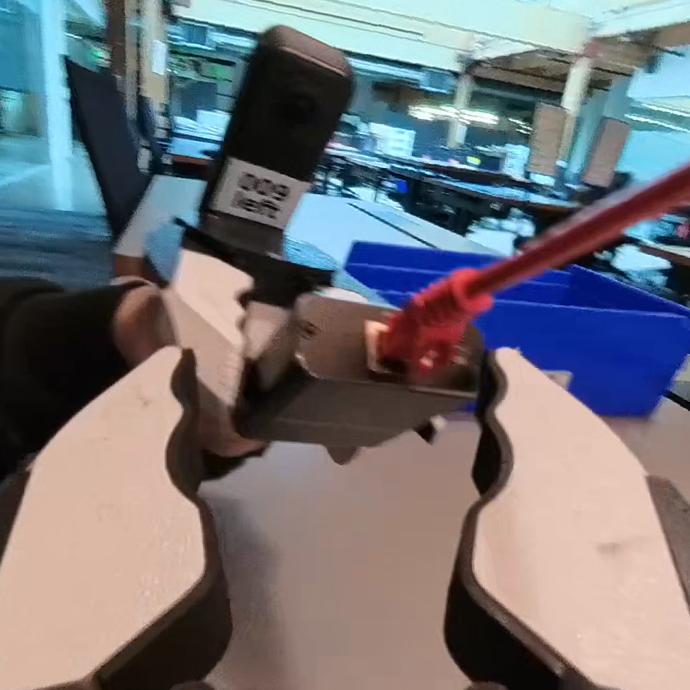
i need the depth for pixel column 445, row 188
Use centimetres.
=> 399.9
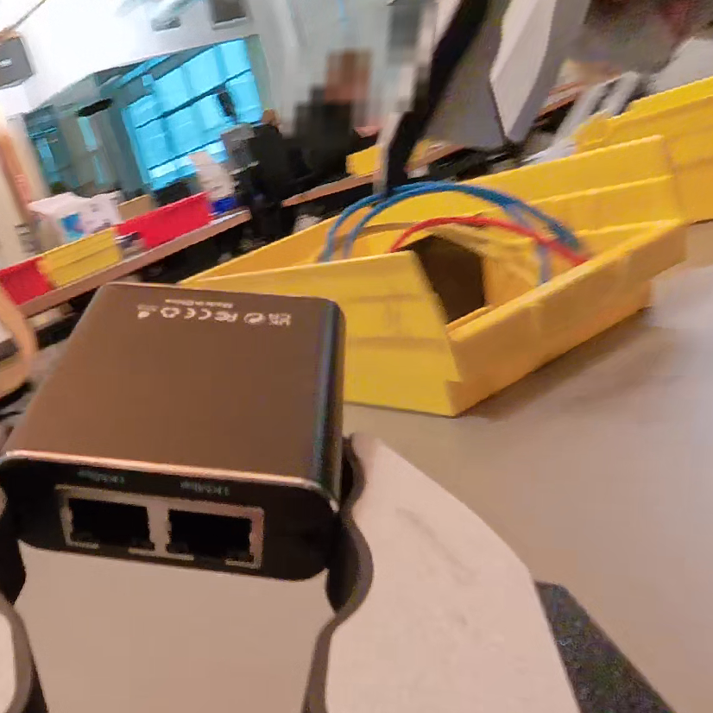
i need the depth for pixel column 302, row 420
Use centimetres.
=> 11.0
